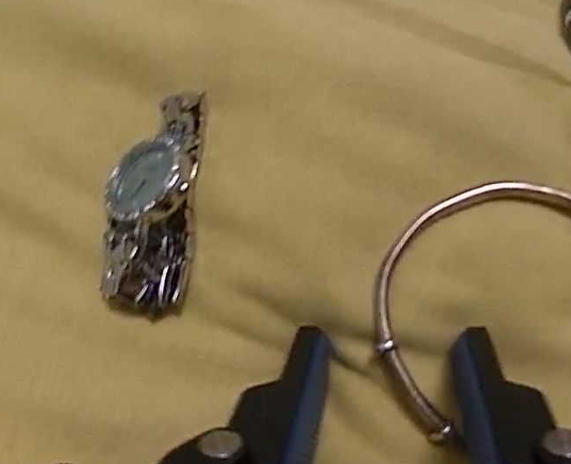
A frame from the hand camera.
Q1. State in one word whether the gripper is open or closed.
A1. Open

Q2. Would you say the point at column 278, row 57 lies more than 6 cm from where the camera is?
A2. Yes.

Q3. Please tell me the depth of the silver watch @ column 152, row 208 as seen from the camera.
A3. It's about 12.1 cm away.

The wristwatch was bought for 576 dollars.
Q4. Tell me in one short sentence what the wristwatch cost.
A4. The wristwatch cost 576 dollars.

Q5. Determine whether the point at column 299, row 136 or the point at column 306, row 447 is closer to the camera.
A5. Looks like the point at column 306, row 447.

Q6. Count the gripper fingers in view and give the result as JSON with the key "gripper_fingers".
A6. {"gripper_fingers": 2}

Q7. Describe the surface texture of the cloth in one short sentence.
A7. The cloth is plain with soft wrinkles and creases.

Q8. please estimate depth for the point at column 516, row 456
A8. The depth is 7.4 cm.

